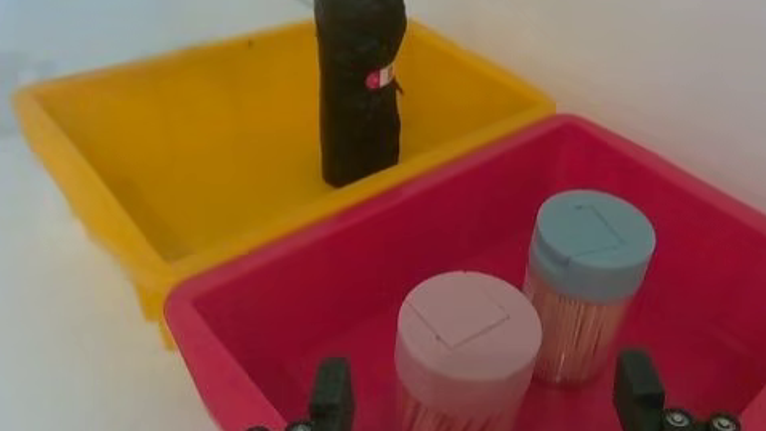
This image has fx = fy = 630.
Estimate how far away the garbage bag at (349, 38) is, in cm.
32.6
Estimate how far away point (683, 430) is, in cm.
14.4
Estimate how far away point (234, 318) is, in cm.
24.5
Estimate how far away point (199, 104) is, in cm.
37.8
